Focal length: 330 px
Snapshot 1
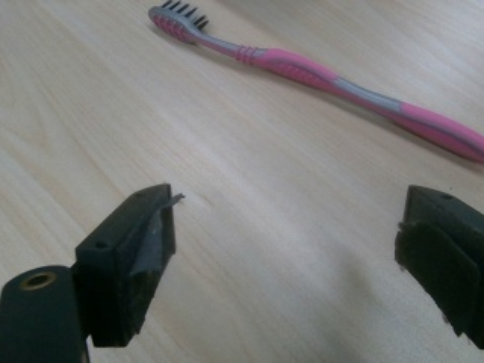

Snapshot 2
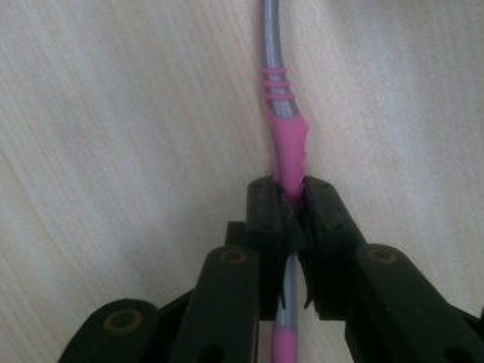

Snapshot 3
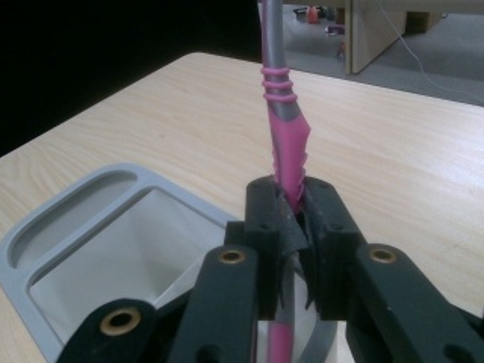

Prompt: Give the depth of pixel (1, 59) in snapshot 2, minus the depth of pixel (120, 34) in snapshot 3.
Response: -621 millimeters

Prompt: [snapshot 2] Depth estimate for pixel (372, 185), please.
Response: 106 millimeters

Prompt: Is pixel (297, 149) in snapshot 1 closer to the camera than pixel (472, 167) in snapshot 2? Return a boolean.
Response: false

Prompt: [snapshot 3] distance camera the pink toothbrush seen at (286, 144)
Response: 100 millimeters

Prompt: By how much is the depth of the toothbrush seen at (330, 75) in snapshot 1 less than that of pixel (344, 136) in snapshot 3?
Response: 181 millimeters

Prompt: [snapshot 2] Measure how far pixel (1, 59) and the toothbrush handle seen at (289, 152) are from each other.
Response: 90 millimeters

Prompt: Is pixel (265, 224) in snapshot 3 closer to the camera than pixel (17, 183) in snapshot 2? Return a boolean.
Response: true

